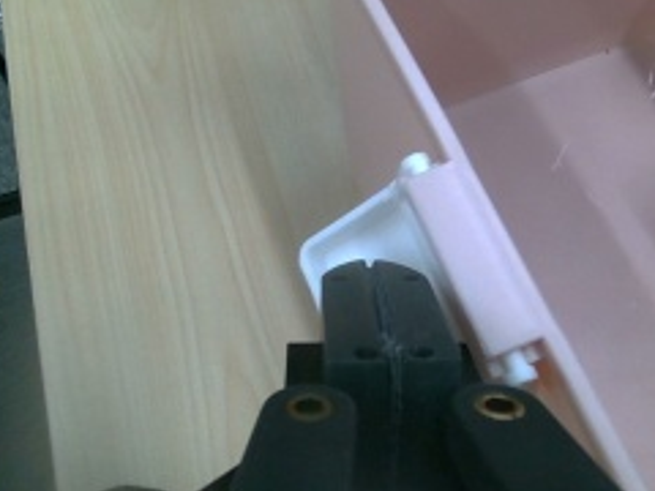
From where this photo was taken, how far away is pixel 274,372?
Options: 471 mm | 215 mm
215 mm

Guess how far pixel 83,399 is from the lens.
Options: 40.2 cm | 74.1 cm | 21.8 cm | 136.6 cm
21.8 cm

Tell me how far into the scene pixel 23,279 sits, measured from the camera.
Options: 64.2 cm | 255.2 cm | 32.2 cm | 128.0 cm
32.2 cm

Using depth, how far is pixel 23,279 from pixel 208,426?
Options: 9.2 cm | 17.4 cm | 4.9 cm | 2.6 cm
17.4 cm

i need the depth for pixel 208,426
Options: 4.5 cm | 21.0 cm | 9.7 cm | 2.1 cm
21.0 cm

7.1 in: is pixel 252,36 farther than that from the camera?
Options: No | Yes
Yes

